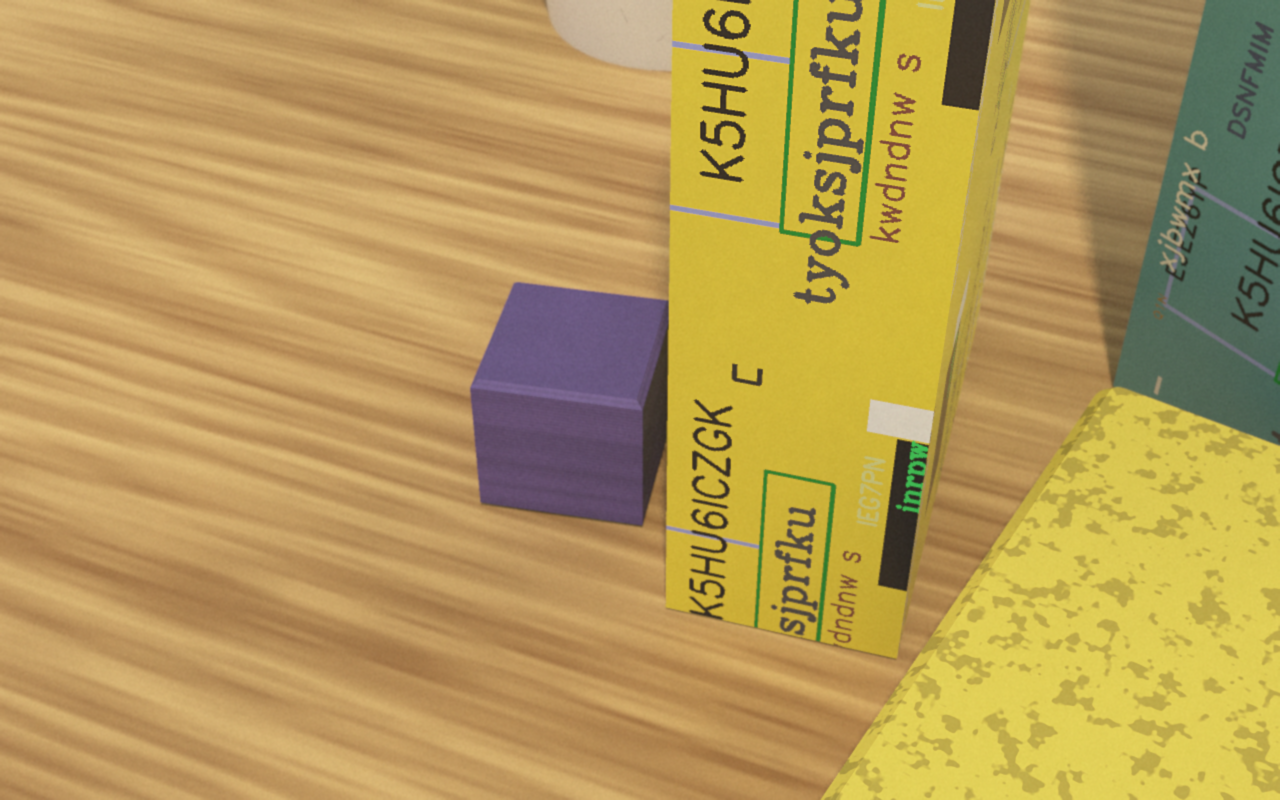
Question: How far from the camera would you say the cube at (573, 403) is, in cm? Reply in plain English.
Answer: Roughly 26.3 centimeters.

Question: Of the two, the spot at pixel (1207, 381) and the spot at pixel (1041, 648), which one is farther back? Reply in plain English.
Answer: Looks like the spot at pixel (1207, 381).

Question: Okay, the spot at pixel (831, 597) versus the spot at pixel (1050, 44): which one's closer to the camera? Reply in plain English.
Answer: It looks like the spot at pixel (831, 597) is nearer.

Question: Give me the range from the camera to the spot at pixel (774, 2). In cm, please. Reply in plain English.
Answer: Close to 19.2 centimeters.

